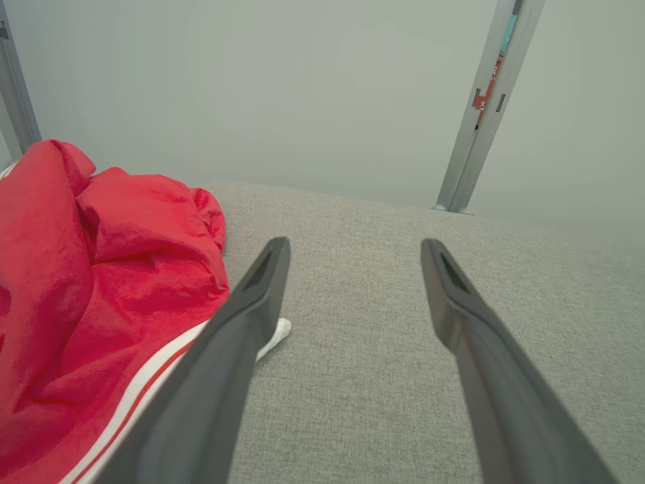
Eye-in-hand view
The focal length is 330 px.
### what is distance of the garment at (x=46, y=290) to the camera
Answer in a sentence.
In this image, the depth of the garment at (x=46, y=290) is roughly 176 millimeters.

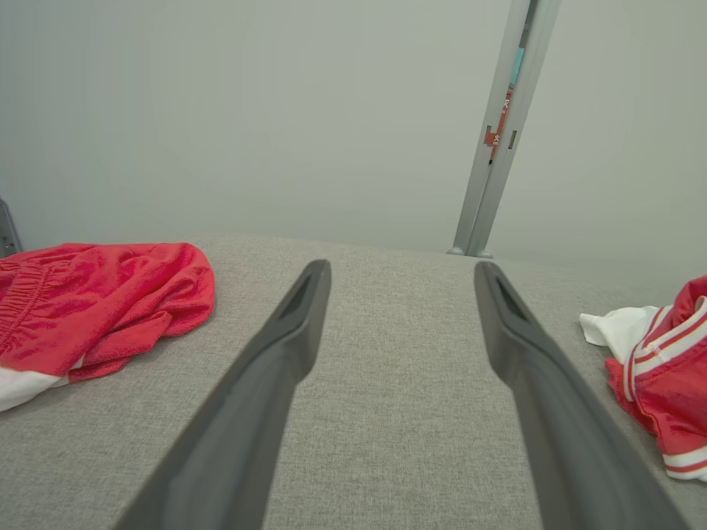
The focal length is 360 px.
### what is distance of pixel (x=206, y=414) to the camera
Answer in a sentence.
In this image, the depth of pixel (x=206, y=414) is roughly 65 millimeters.

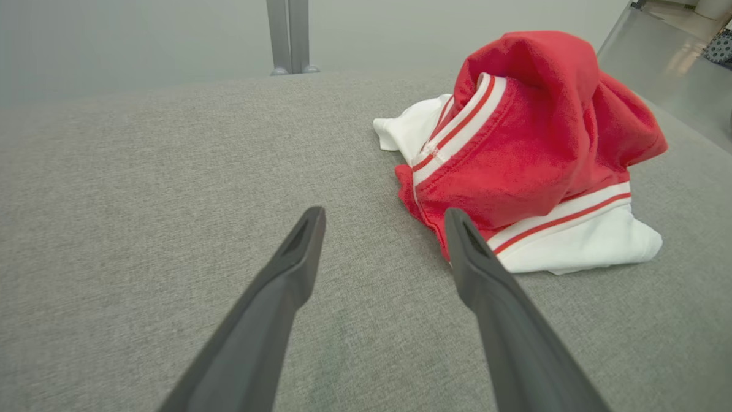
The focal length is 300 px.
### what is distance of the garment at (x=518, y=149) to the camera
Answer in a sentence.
In this image, the depth of the garment at (x=518, y=149) is roughly 165 millimeters.

